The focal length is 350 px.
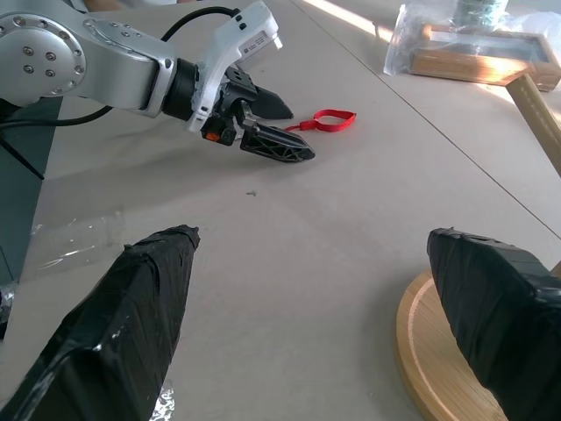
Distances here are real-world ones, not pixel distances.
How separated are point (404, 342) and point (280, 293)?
3.21 inches

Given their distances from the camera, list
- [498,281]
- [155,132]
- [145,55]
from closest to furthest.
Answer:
[498,281] < [145,55] < [155,132]

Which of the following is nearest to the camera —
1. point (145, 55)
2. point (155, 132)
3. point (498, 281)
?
point (498, 281)

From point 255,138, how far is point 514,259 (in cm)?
23.0

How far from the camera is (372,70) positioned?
437mm

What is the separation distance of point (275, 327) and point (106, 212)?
167 millimetres

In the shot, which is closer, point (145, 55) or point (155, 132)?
point (145, 55)

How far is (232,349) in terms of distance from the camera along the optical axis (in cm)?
20.3

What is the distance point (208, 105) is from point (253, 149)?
5.2cm

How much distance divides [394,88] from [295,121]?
0.14 metres

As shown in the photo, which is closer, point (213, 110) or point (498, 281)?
point (498, 281)

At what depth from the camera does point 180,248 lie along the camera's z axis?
8.9cm

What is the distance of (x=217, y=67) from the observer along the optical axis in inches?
9.78

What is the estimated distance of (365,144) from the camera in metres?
0.33

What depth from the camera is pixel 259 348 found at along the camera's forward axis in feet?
0.67

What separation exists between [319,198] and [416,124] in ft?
0.51

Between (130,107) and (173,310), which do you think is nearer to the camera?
(173,310)

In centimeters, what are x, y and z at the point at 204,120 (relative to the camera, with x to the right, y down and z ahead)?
(-5.6, -7.1, 26.9)

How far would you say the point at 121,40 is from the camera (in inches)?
8.82

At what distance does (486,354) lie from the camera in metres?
0.07

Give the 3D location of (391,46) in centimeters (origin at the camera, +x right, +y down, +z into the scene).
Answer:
(15.2, -21.6, 44.7)

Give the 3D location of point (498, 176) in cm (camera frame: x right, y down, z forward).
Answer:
(19.9, -3.1, 30.4)

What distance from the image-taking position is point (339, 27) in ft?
1.75
